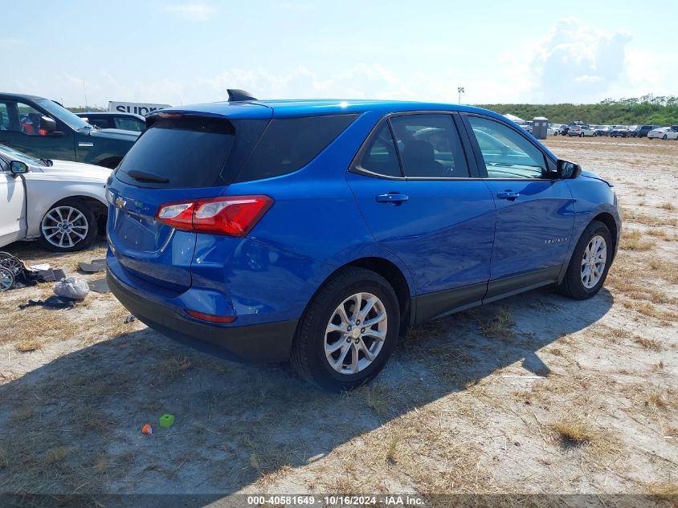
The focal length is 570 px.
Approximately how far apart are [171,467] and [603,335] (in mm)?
3564

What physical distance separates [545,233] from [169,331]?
315 cm

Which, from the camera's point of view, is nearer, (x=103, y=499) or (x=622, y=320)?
(x=103, y=499)

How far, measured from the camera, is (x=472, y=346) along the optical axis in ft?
14.4

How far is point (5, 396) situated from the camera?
3511 millimetres

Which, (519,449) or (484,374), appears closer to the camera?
(519,449)

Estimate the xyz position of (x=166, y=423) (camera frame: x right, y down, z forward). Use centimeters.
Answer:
(-98, 96, 323)

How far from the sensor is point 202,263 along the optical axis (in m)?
2.97

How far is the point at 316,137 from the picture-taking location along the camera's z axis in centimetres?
337

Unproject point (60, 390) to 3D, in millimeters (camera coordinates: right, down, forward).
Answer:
(-1763, 865, 3595)

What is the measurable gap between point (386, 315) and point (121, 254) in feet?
5.63

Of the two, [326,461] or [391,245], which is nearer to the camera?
[326,461]

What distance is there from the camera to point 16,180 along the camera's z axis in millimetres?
6288

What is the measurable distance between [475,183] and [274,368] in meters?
1.96

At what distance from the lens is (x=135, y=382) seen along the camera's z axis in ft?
12.2

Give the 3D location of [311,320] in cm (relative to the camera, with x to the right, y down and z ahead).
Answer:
(-16, 38, 325)

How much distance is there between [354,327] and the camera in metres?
3.50

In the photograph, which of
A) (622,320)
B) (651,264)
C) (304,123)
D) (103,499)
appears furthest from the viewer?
(651,264)

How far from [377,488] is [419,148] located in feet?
7.29

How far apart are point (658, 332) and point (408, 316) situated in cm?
239

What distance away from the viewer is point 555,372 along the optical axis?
13.0 feet

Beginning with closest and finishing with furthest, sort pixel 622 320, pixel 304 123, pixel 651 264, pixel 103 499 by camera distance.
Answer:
pixel 103 499 → pixel 304 123 → pixel 622 320 → pixel 651 264

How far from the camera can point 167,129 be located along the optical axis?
358 cm
